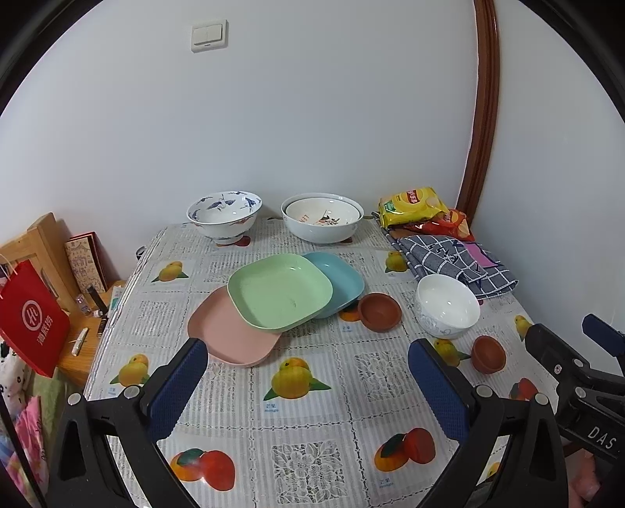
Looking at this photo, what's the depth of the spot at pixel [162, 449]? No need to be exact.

roughly 194 mm

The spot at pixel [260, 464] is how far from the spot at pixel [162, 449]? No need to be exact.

roughly 126 mm

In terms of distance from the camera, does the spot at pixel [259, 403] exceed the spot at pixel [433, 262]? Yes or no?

no

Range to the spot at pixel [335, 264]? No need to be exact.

roughly 464 mm

